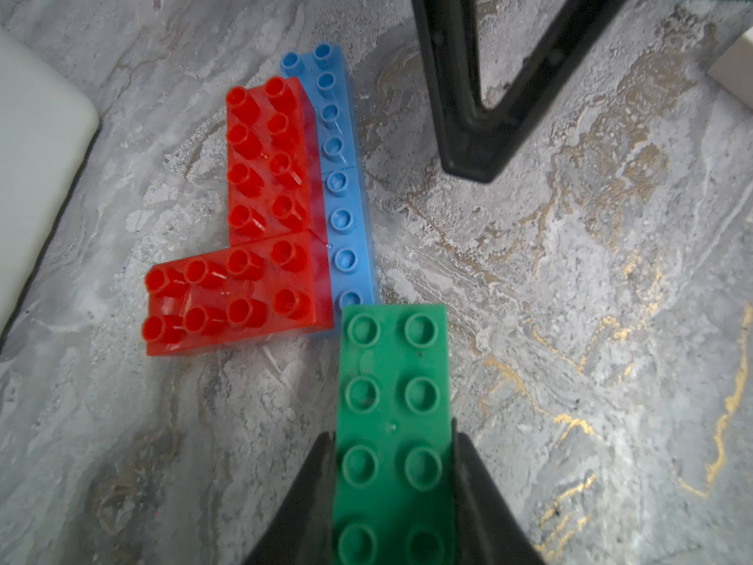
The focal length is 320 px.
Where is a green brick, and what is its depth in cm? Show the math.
Pixel: (395, 479)
Endpoints: (336, 439), (451, 439)
Span in the image = 451 - 336 = 115 px
True span ≈ 3.0 cm
Depth = focal length * true span / span in the image = 320 * 3.0 / 115 = 8.3 cm
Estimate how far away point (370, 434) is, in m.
0.084
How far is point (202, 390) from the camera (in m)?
0.144
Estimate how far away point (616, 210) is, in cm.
13.8
